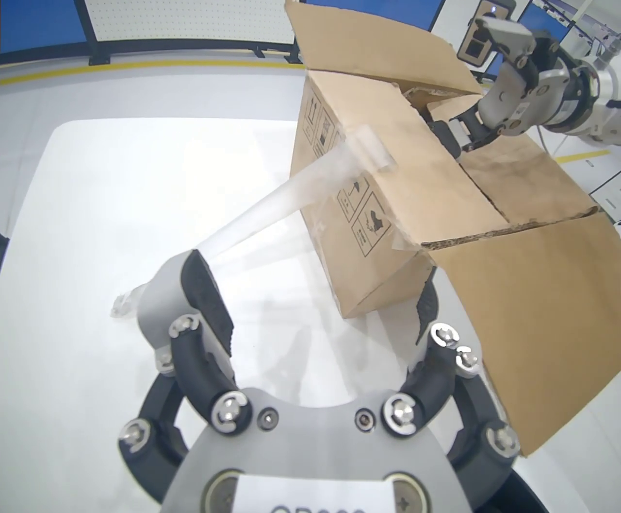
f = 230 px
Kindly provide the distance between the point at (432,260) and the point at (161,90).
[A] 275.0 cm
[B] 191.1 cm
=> [B]
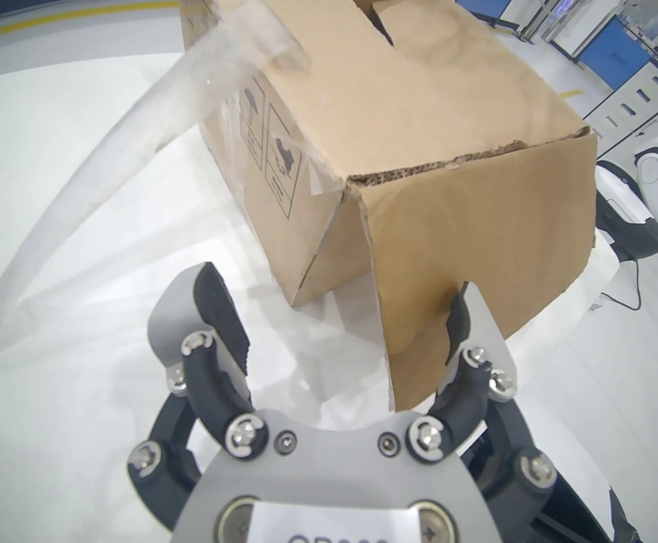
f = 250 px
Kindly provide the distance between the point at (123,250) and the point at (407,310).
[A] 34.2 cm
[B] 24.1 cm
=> [B]
